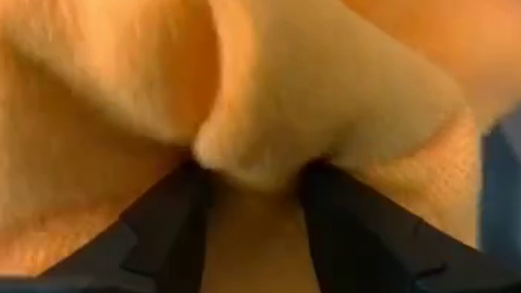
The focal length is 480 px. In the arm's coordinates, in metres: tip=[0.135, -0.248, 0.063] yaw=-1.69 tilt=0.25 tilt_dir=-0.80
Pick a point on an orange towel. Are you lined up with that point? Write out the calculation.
Orange towel: at (110, 51)
Where the gripper would land: (261, 183)
Error right in the image ≈ -0.032 m
Error up in the image ≈ 0.031 m
Image right, in the arm's axes = (cos(yaw), sin(yaw)) = (cos(-1.69), sin(-1.69)) = (-0.119, -0.993)
Image up, in the arm's axes = (-sin(yaw), cos(yaw)) = (0.993, -0.119)
Move = error right · image right + error up · image up = -0.032 · (-0.119, -0.993) + 0.031 · (0.993, -0.119) = (0.035, 0.028) m
Target = tip + move = (0.135, -0.248) + (0.035, 0.028) = (0.170, -0.220) m
Length of the move = √(0.035² + 0.028²) = 0.045 m
Lined up (within 0.02 m)? 0.045 ≥ 0.02, so no
